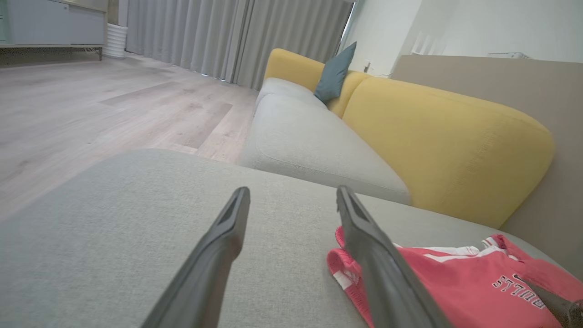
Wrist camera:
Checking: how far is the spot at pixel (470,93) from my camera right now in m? About 1.0 m.
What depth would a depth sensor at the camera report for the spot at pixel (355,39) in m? Somewhere near 2.8 m.
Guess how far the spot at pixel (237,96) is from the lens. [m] Approximately 2.8 m.
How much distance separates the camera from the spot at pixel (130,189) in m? The depth is 0.3 m.
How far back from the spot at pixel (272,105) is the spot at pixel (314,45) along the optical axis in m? Approximately 2.3 m.
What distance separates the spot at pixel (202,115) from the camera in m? Somewhere near 1.7 m.
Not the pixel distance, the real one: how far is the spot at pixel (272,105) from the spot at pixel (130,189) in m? My estimate is 0.9 m.
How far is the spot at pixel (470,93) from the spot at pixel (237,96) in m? About 2.4 m.
